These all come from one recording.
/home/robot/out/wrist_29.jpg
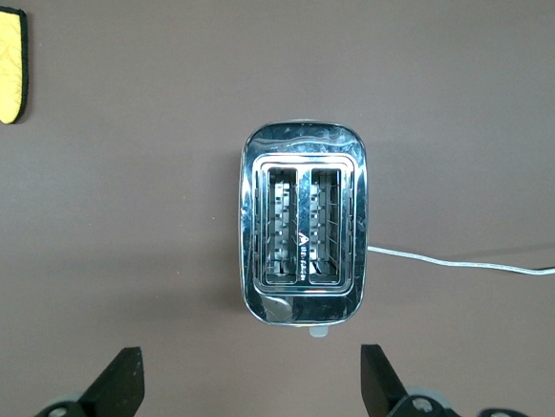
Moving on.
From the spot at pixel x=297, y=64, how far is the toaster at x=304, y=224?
approx. 309 mm
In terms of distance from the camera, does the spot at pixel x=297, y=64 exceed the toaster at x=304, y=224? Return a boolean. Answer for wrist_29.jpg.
true
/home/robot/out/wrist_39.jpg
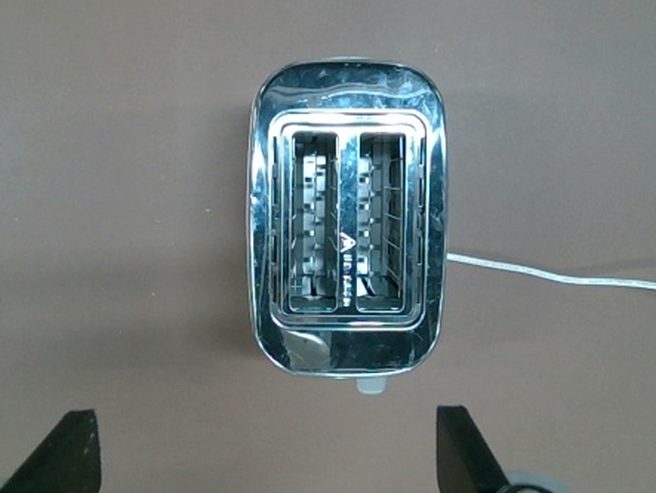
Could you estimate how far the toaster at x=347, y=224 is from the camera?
approx. 443 mm
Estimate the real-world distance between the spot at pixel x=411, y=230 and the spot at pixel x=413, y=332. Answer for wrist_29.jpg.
approx. 176 mm
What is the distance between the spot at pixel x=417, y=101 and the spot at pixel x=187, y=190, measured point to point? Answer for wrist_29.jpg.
approx. 412 mm
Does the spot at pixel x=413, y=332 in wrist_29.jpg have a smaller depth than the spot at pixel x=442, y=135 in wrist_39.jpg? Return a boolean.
false
